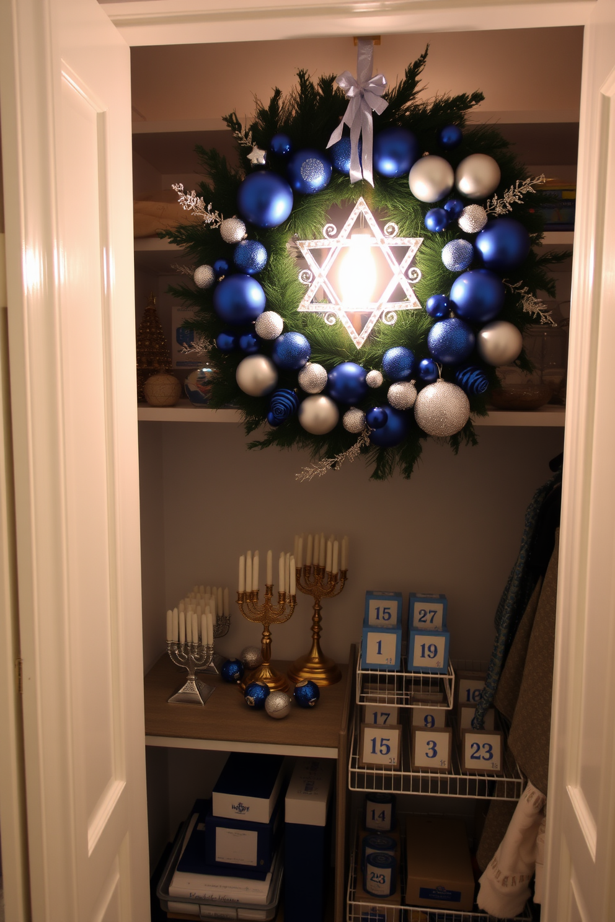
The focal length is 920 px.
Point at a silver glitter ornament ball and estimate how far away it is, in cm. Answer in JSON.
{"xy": [442, 408], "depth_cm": 128.8}
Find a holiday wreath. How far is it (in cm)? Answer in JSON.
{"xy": [365, 279], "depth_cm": 134.3}
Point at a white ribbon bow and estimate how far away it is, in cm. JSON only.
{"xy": [361, 109], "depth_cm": 127.2}
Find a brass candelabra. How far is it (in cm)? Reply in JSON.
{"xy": [315, 655], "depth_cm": 164.6}
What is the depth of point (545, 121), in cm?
137.4
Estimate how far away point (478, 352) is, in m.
1.310
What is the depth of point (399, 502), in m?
1.689
